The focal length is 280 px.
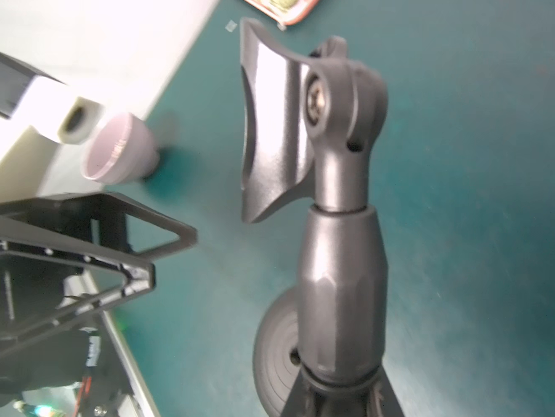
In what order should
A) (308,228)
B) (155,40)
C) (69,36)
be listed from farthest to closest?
(155,40), (69,36), (308,228)

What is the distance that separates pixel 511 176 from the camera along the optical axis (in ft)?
0.656

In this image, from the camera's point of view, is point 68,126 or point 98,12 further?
point 98,12

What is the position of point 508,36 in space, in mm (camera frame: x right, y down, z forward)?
(223, -156, 240)

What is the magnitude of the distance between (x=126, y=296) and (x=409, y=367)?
20.0 cm

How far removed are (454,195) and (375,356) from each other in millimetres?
210

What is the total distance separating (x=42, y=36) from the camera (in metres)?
0.559

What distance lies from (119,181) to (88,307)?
365 mm

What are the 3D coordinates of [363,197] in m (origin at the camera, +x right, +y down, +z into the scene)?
(0.020, -0.002, 0.062)

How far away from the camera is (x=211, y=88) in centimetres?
54.6

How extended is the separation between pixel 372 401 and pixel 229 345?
277 millimetres

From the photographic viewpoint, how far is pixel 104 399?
0.386 metres

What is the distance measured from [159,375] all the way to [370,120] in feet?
1.333

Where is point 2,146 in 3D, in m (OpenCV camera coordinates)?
(-0.159, -0.033, 0.207)

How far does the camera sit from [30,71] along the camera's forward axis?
0.211 meters

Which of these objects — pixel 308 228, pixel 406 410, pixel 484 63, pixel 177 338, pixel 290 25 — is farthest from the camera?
pixel 290 25

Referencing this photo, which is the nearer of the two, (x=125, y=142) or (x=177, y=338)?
(x=177, y=338)

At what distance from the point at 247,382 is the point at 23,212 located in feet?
0.711

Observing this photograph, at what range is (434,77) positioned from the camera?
0.275m

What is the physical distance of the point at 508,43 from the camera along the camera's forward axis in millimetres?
238

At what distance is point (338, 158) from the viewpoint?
0.060 metres

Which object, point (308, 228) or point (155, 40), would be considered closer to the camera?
point (308, 228)

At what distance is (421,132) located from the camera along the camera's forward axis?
263 millimetres
